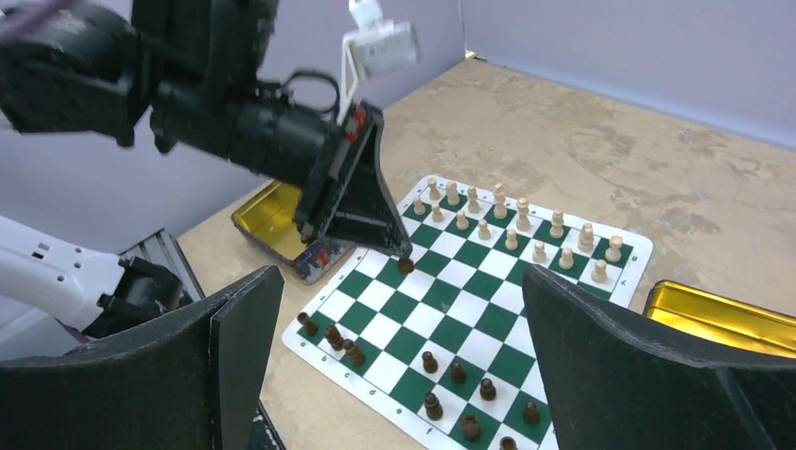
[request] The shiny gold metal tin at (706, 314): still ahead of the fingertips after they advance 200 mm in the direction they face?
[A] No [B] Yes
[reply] A
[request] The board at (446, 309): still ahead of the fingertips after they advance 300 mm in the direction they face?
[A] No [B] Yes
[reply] A
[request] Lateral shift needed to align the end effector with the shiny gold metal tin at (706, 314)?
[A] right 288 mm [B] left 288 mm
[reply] A
